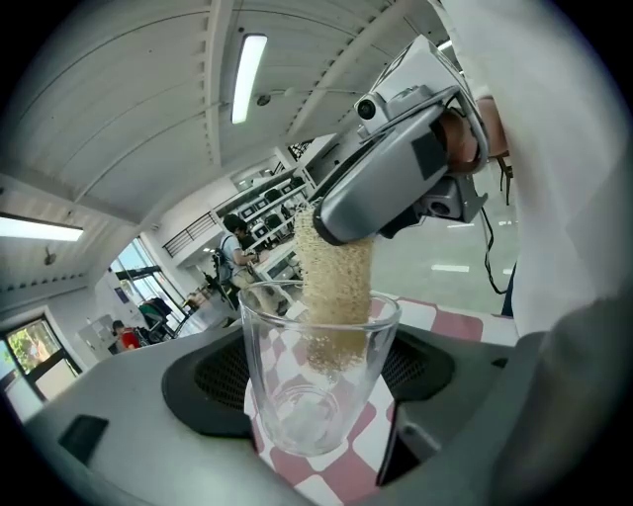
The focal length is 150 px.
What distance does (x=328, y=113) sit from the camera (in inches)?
121.44

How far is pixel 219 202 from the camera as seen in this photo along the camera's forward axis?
6456 millimetres

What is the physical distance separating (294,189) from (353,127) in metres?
3.939

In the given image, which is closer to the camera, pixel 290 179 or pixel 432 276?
pixel 432 276

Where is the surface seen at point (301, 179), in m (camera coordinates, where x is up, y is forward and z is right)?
(1.574, 3.017, -0.355)

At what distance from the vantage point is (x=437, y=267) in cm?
126.7

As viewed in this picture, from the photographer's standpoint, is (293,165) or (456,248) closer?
(456,248)

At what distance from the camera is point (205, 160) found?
7.076 feet

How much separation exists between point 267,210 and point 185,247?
639.9 cm

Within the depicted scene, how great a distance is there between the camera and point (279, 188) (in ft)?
9.058

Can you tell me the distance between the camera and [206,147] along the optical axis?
1868 mm

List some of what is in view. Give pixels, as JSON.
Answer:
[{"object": "scrubber", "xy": [334, 288]}]

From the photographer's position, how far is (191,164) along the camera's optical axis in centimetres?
195.5

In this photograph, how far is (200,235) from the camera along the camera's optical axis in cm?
624.7

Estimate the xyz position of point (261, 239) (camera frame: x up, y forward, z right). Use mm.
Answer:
(223, 2539, -990)

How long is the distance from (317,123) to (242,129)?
7.528 ft

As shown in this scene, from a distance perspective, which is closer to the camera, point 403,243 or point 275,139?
point 403,243

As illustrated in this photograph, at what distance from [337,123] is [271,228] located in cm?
424.0
